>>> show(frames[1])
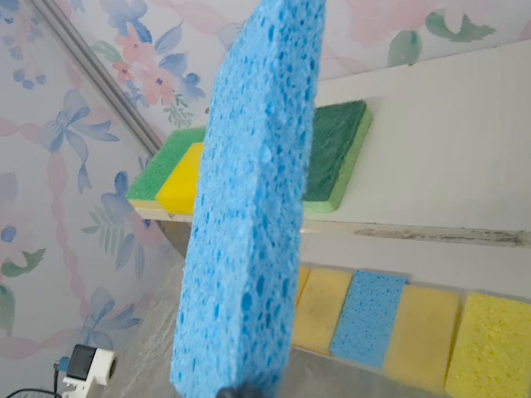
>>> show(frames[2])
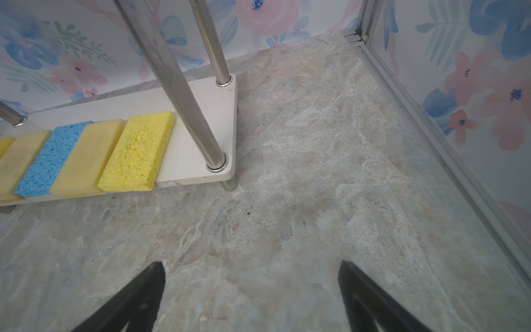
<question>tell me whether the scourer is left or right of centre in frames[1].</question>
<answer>right</answer>
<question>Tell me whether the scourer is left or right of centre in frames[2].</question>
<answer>left</answer>
